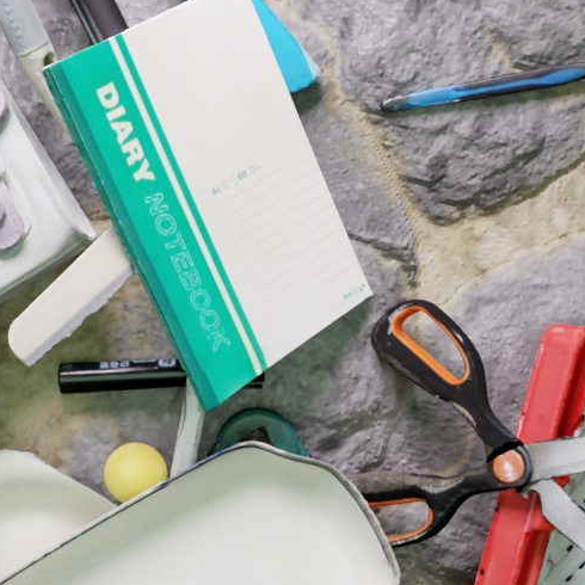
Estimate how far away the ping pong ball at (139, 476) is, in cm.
69.8
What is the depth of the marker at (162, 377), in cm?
70.0
